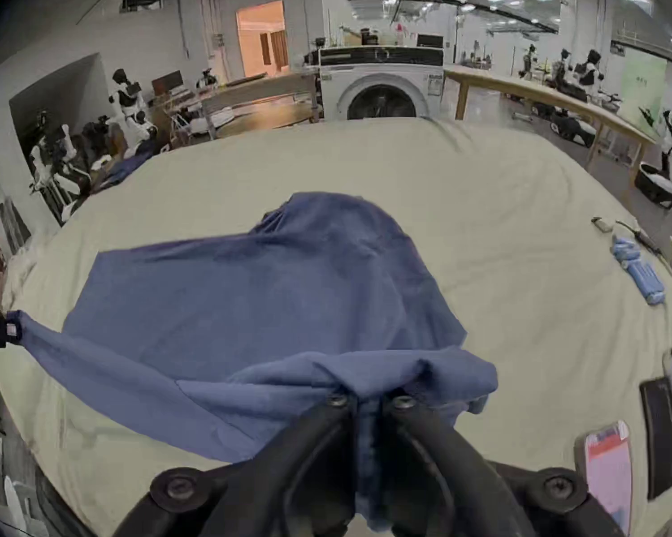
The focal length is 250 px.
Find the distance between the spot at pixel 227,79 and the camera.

around 4.544 meters

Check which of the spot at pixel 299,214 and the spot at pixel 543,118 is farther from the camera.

the spot at pixel 543,118

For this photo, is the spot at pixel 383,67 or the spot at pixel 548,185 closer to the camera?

the spot at pixel 548,185

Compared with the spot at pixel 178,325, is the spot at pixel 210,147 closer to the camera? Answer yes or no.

no

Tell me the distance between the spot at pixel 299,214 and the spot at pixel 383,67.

around 1.065 meters

